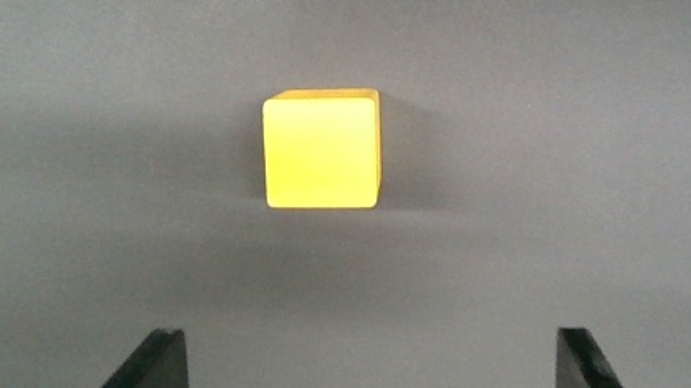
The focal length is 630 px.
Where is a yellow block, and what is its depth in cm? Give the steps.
Pixel: (321, 134)
Opposite edges: (264, 148), (380, 148)
Apparent size = 380 - 264 = 116 px
Actual size ≈ 5.1 cm
Depth = focal length · actual size / apparent size = 630 · 5.1 / 116 = 27.7 cm
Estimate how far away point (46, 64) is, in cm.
32.6
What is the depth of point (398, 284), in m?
0.342
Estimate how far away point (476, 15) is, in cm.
32.2
